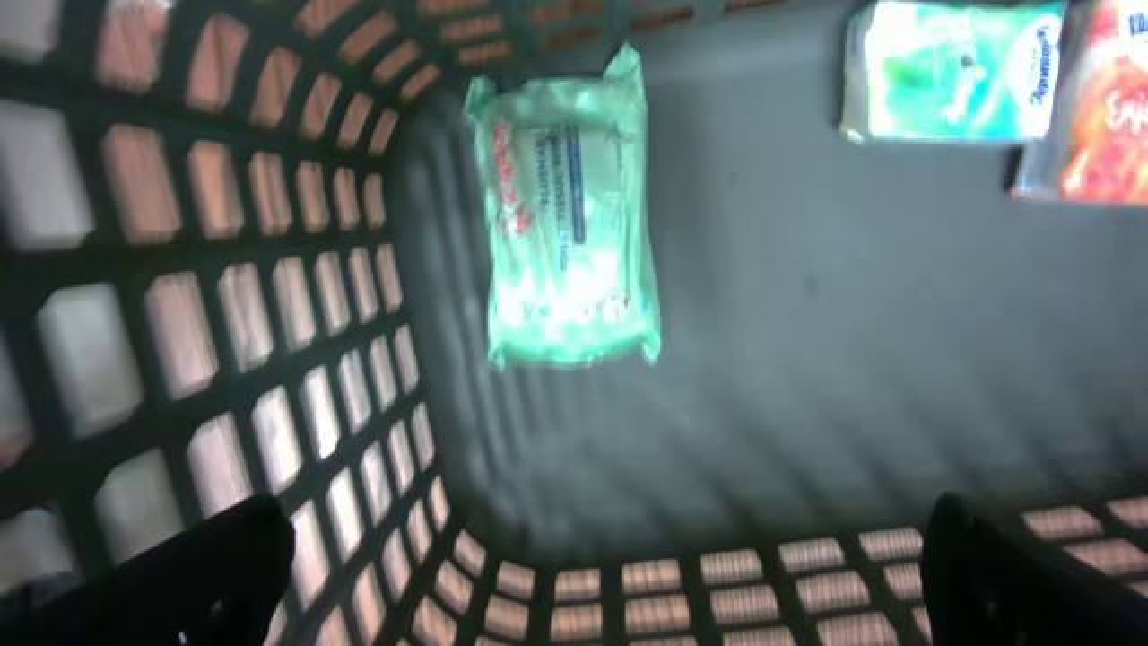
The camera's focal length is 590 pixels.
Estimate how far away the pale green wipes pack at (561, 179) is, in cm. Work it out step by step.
Physical size ≈ 12.0 cm
Edges: (552, 79), (580, 365)
Apparent size = √((580 − 552)² + (365 − 79)²) = 287 px
Depth = focal length × physical size ÷ apparent size = 590 × 12.0 ÷ 287 = 24.7 cm
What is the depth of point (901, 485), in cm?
27.1
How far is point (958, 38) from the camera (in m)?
0.22
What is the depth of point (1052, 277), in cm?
25.4
